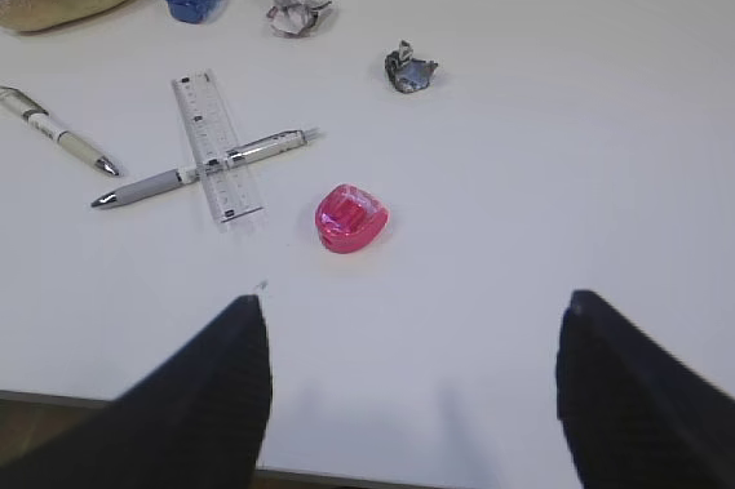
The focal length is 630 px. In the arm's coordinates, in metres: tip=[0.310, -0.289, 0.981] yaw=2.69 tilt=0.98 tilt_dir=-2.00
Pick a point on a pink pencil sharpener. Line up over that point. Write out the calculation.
Pink pencil sharpener: pixel (350, 217)
Spot straight below the gripper: (422, 466)
Gap right in the image ≈ -0.038 m
Gap up in the image ≈ 0.136 m
Image right, in the arm's axes = (cos(yaw), sin(yaw)) = (cos(2.69), sin(2.69)) = (-0.900, 0.436)
Image up, in the arm's axes = (-sin(yaw), cos(yaw)) = (-0.436, -0.900)
Move = gap right × image right + gap up × image up = -0.038 × (-0.900, 0.436) + 0.136 × (-0.436, -0.900) = (-0.025, -0.139) m
Goal = tip + move = (0.310, -0.289) + (-0.025, -0.139) = (0.285, -0.428) m
Distance to move = √((-0.025)² + (-0.139)²) = 0.141 m
Lined up before the move (within 0.02 m)? 0.141 ≥ 0.02, so no
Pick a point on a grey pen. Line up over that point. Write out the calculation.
Grey pen: pixel (190, 173)
Spot straight below the gripper: (422, 466)
Gap right in the image ≈ -0.144 m
Gap up in the image ≈ 0.178 m
Image right, in the arm's axes = (cos(yaw), sin(yaw)) = (cos(2.69), sin(2.69)) = (-0.900, 0.436)
Image up, in the arm's axes = (-sin(yaw), cos(yaw)) = (-0.436, -0.900)
Move = gap right × image right + gap up × image up = -0.144 × (-0.900, 0.436) + 0.178 × (-0.436, -0.900) = (0.052, -0.223) m
Goal = tip + move = (0.310, -0.289) + (0.052, -0.223) = (0.362, -0.512) m
Distance to move = √(0.052² + (-0.223)²) = 0.229 m
Lined up before the move (within 0.02 m)? 0.229 ≥ 0.02, so no
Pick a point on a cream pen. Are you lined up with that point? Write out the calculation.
Cream pen: pixel (58, 130)
Spot straight below the gripper: (422, 466)
Gap right in the image ≈ -0.241 m
Gap up in the image ≈ 0.218 m
Image right, in the arm's axes = (cos(yaw), sin(yaw)) = (cos(2.69), sin(2.69)) = (-0.900, 0.436)
Image up, in the arm's axes = (-sin(yaw), cos(yaw)) = (-0.436, -0.900)
Move = gap right × image right + gap up × image up = -0.241 × (-0.900, 0.436) + 0.218 × (-0.436, -0.900) = (0.122, -0.301) m
Goal = tip + move = (0.310, -0.289) + (0.122, -0.301) = (0.432, -0.590) m
Distance to move = √(0.122² + (-0.301)²) = 0.325 m
Lined up (within 0.02 m)? 0.325 ≥ 0.02, so no
